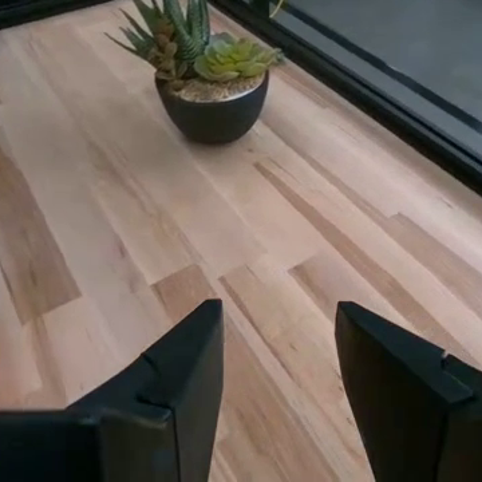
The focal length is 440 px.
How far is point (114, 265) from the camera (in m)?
0.33
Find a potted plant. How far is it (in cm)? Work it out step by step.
Position in the image: (212, 67)
Edges: (129, 22), (259, 112)
Size in pixels = sqrt((259 - 129)^2 + (112 - 22)^2) = 158 px
Physical size ≈ 14.1 cm
Depth = focal length * physical size / size in pixels = 440 * 14.1 / 158 = 39.3 cm
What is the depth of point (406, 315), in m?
0.30
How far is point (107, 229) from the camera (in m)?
0.35
